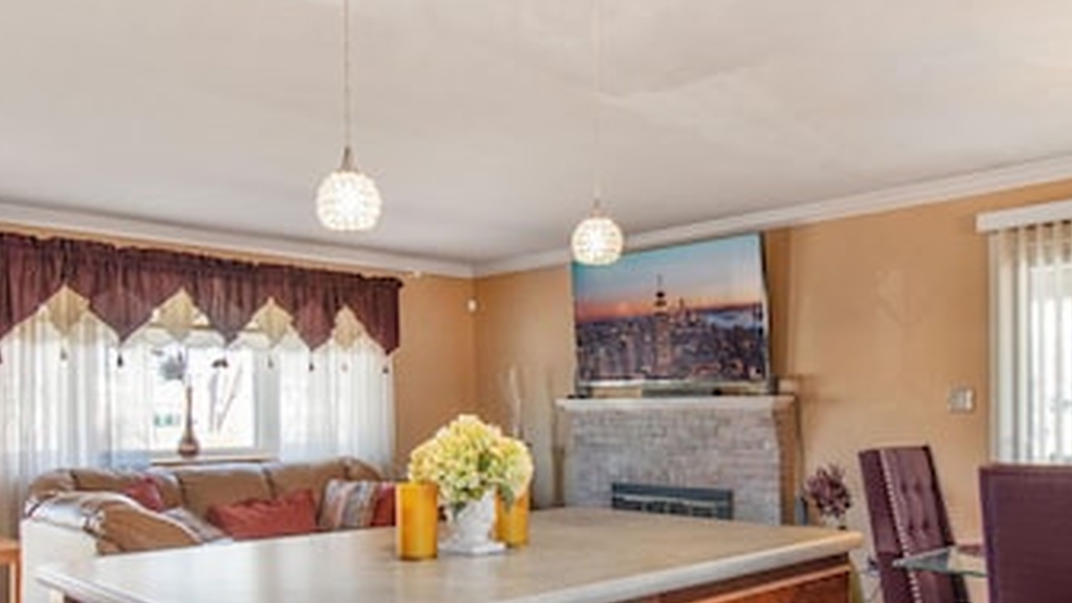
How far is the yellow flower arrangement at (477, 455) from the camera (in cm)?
205.9
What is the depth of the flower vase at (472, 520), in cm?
210.5
